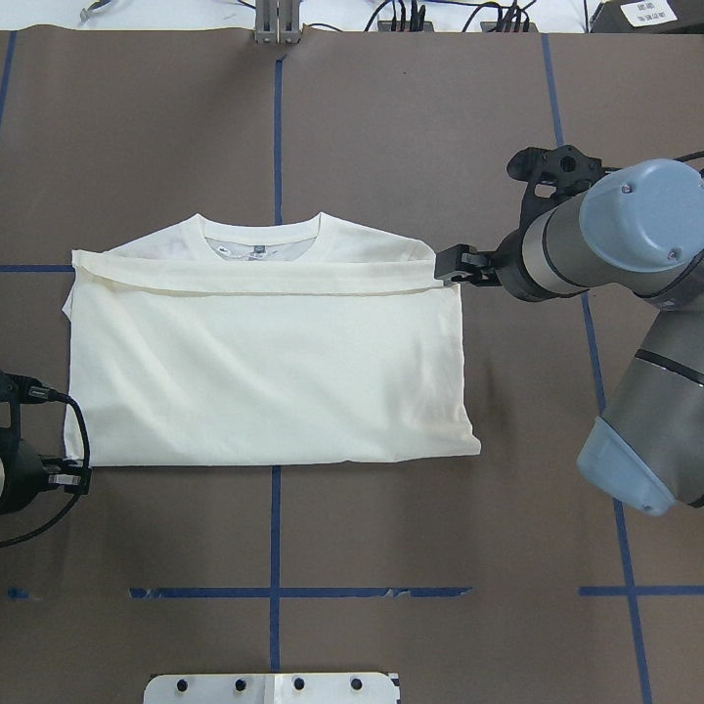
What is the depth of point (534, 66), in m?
1.023
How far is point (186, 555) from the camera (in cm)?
76.9
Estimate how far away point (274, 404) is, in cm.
81.6
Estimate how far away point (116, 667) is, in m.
0.730
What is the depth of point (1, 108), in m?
0.981
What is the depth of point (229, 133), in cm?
97.6
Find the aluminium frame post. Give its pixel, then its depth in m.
(277, 22), 0.990 m
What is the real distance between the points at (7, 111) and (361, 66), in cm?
52.0
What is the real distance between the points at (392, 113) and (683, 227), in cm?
60.0
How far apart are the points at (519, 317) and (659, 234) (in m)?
0.429
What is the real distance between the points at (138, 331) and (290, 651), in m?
0.411
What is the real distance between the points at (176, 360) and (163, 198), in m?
0.241
